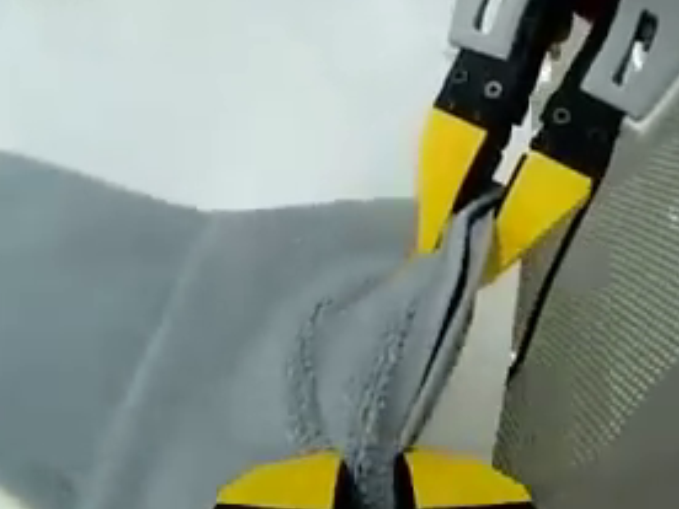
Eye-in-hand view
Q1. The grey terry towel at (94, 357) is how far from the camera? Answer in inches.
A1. 8.8 in

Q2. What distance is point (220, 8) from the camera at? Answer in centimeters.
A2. 47.4 cm

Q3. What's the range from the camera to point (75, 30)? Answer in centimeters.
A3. 45.4 cm

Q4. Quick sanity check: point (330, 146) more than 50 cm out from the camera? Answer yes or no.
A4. no

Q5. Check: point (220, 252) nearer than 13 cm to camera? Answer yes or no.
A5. no

